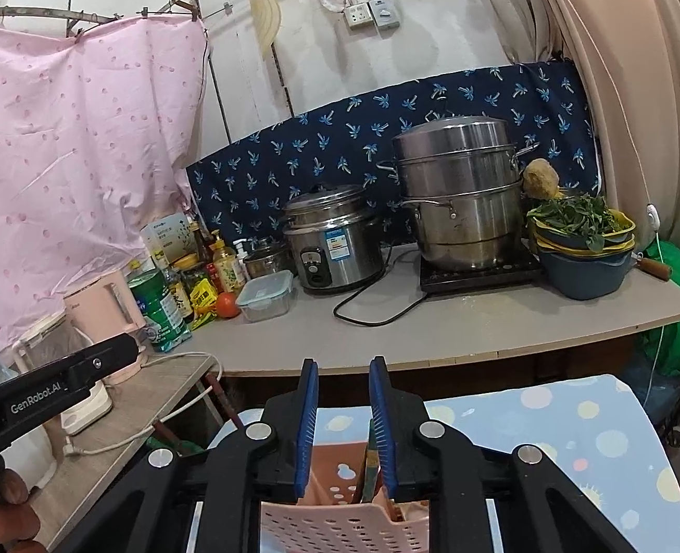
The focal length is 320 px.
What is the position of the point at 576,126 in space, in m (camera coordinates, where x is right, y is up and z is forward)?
(0.679, 0.442, 0.671)

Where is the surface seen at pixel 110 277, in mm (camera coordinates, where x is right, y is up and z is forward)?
(-510, 3, 586)

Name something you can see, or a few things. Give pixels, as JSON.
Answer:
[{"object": "stick", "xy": [369, 466]}]

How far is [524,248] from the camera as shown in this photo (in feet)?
2.191

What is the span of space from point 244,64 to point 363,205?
0.790m

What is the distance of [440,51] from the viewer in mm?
861

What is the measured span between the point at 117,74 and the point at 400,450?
4.101 ft

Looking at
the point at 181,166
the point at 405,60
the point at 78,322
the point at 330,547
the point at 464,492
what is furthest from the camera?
the point at 181,166

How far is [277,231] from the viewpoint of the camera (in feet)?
3.859

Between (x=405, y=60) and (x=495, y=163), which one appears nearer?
(x=495, y=163)

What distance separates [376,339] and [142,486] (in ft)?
1.835

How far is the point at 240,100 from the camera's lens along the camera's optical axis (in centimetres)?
107.8

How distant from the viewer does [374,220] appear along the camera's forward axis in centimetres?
83.0

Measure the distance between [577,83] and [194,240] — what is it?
56.87 inches

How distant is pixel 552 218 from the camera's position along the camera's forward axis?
20.22 inches

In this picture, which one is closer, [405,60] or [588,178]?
[588,178]

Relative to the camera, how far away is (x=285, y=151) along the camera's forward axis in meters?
1.013

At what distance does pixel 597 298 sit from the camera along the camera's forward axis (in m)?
0.486
